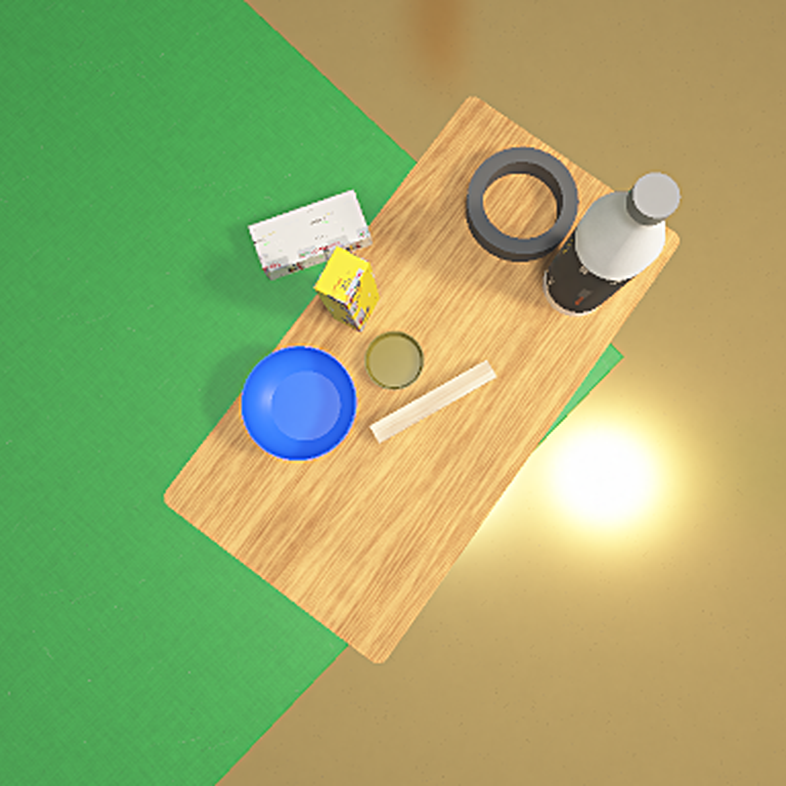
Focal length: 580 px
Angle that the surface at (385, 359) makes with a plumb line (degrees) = 90
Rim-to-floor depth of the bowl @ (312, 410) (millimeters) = 30
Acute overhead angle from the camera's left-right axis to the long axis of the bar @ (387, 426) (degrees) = 29
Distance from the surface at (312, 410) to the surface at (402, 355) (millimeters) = 100
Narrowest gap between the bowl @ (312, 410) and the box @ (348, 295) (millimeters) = 35
